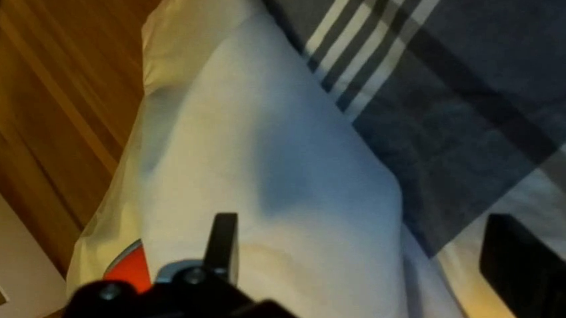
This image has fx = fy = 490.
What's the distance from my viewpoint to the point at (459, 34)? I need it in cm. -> The point at (459, 34) sits about 16.6cm away.
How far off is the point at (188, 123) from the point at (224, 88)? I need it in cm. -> approx 2.4cm
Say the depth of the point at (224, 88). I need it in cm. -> Around 21.0cm.
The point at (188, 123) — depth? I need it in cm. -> The depth is 22.0cm.
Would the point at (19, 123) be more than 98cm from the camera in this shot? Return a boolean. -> True
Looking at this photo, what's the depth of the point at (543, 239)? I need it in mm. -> About 164mm.
